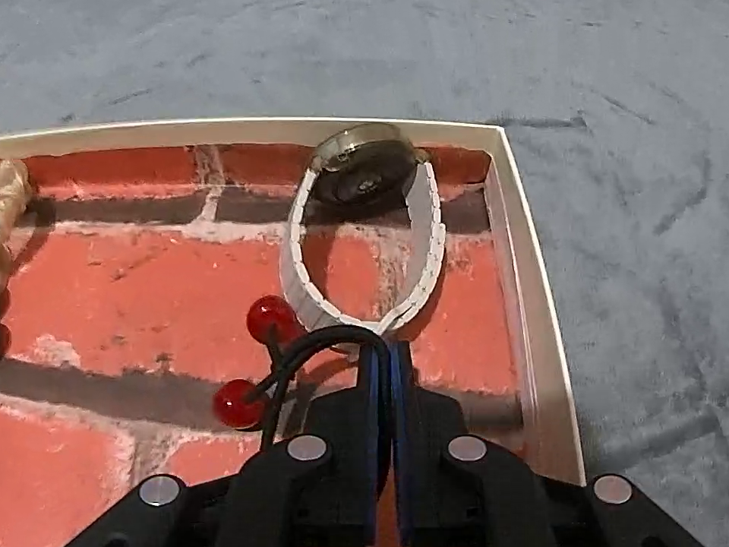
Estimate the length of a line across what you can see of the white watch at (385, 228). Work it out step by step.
Real size ≈ 5.4 cm
Edges: (286, 222), (445, 232)
Size in pixels = √((445 − 286)² + (232 − 222)²) = 159 px
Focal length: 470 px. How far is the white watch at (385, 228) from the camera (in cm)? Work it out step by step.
Distance from the camera = focal length × real size ÷ size in pixels = 470 × 5.4 ÷ 159 = 16.0 cm
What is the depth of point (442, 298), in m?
0.166
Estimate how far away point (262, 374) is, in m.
0.147
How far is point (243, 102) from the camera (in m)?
0.231
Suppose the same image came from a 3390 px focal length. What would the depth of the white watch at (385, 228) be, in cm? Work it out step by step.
Distance from the camera = focal length × real size ÷ size in pixels = 3390 × 5.4 ÷ 159 = 115.1 cm
